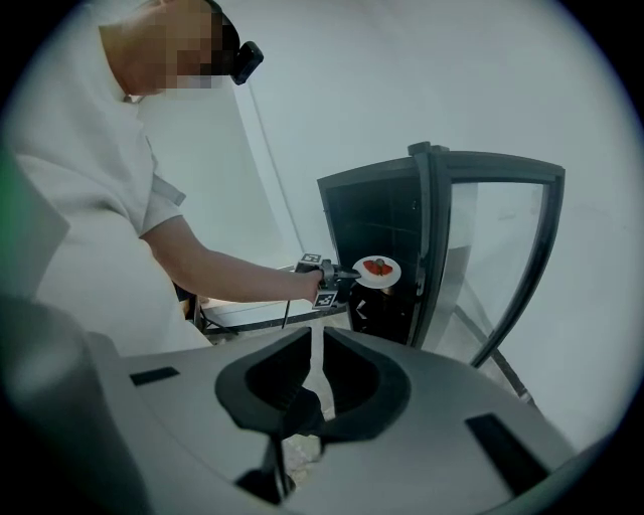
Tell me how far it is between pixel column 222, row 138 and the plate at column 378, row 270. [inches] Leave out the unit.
49.1
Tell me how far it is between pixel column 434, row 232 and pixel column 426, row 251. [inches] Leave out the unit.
1.5
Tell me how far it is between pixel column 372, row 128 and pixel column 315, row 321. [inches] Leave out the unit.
58.5
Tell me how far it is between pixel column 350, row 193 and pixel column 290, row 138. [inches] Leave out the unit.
22.4
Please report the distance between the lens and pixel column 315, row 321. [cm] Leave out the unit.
127.9
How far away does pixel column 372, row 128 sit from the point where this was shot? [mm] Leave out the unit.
709
